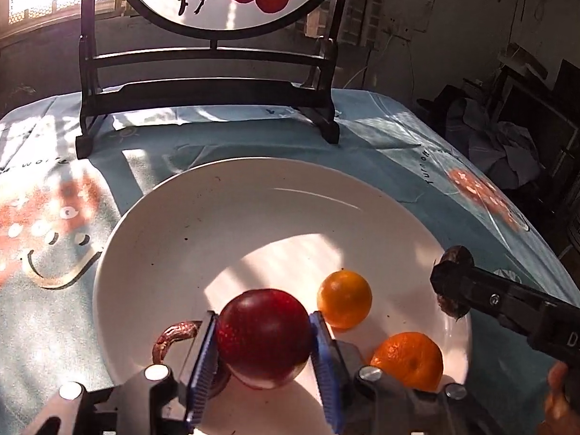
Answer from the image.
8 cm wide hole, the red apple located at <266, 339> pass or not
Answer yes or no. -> Yes
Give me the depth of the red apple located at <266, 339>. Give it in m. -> About 0.096 m.
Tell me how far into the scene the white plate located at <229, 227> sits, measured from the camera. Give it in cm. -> The depth is 23.7 cm.
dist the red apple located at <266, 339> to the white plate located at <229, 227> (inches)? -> roughly 5.9 in
